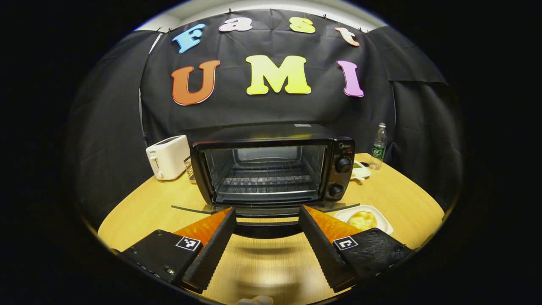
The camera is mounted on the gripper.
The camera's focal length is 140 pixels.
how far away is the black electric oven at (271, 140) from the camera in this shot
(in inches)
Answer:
9.2 inches
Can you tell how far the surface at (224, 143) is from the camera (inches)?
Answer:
9.2 inches
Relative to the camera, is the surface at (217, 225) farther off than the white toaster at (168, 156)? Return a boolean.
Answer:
False
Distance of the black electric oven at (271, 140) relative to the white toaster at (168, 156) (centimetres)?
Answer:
41.9 centimetres
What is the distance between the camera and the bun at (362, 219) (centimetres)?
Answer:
19.8 centimetres
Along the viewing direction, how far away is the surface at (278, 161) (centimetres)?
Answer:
48.1 centimetres
